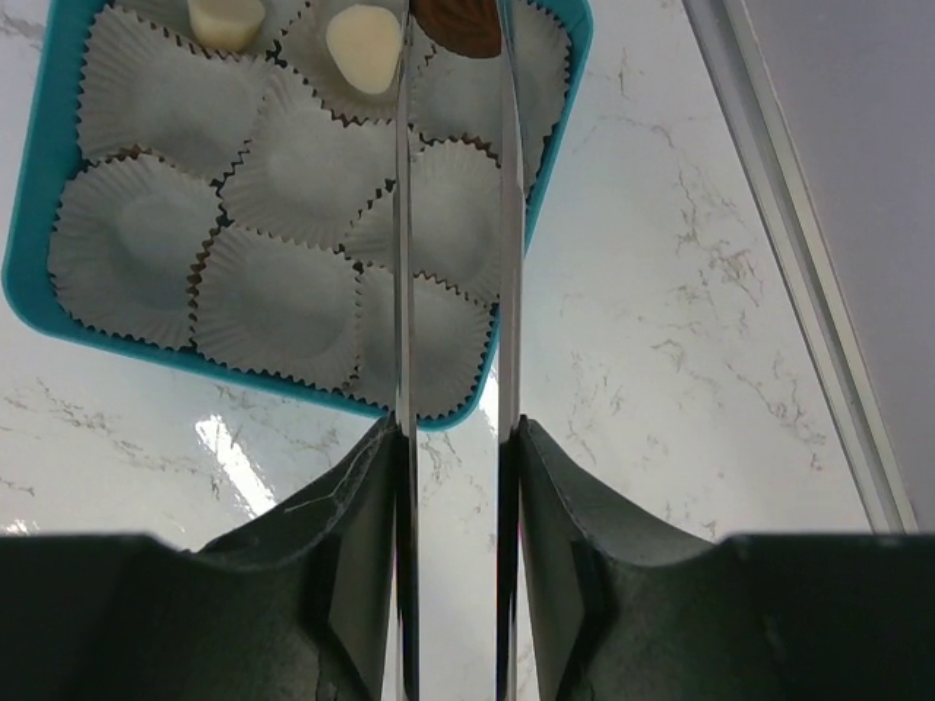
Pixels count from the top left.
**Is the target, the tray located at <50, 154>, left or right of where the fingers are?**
left

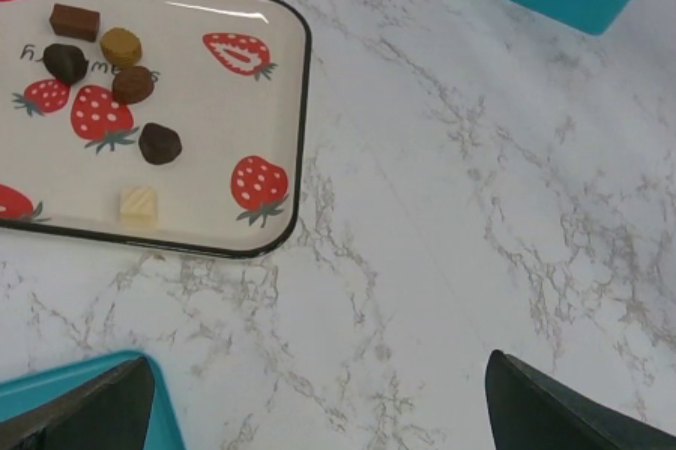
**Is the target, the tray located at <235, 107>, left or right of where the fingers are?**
left

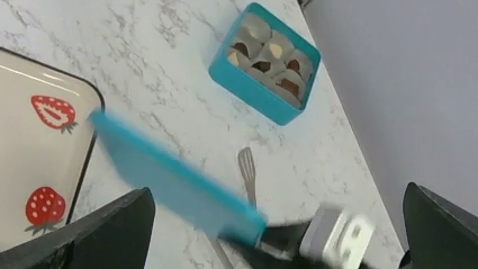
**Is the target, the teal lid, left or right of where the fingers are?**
left

